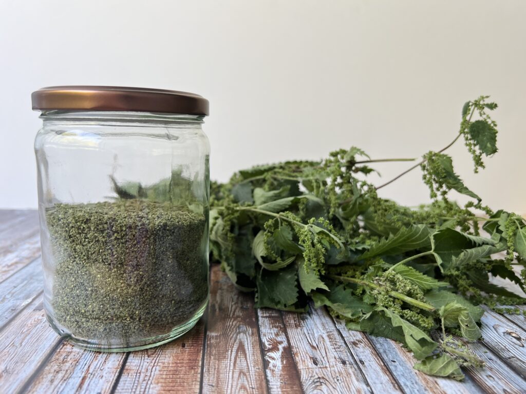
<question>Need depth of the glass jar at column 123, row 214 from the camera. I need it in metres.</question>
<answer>0.281</answer>
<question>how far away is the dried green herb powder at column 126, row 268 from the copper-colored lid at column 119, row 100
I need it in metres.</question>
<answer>0.080</answer>
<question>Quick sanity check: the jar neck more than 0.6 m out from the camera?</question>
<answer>no</answer>
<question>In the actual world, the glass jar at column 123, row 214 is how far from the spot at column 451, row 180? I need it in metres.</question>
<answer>0.180</answer>
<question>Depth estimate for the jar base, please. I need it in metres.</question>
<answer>0.291</answer>
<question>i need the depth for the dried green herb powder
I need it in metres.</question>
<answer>0.280</answer>
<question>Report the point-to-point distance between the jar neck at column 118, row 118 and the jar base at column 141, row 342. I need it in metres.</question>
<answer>0.111</answer>
